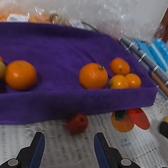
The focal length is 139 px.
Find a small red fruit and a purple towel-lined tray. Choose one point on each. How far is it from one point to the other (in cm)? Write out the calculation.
Small red fruit: at (77, 123), depth ~ 14.9 cm
Purple towel-lined tray: at (35, 102), depth ~ 13.6 cm
Difference in the image plane ~ 4.9 cm
Depth difference = 14.9 - 13.6 = 1.3 cm
Distance = sqrt(difference in the image plane**2 + depth difference**2) = sqrt(4.9**2 + 1.3**2) = 5.1 cm
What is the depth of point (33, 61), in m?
0.218
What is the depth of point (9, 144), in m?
0.129
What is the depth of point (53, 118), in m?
0.160
